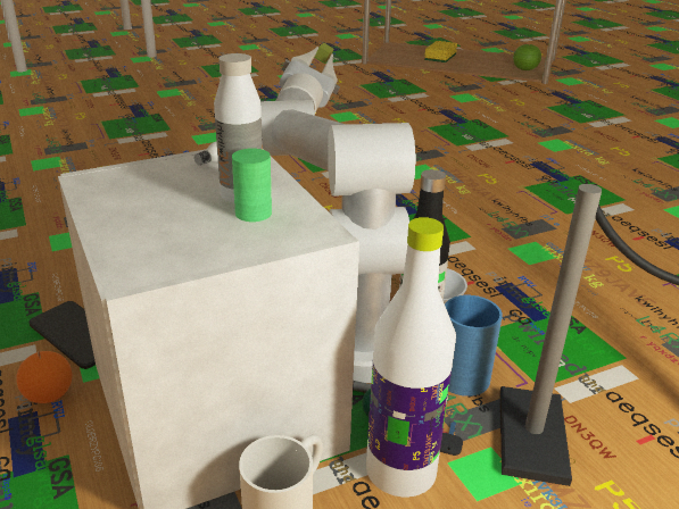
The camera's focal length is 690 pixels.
(1) How far does the camera sit from the phone seen at (67, 332)?
Solution: approx. 92.8 cm
(2) How far does the camera sit from the cylinder seen at (251, 184)?
Solution: approx. 64.4 cm
(3) How far does the camera sit from the key seen at (452, 442)?
Solution: approx. 79.0 cm
(4) How far does the camera sit from the mug seen at (279, 472)?
Solution: approx. 70.7 cm
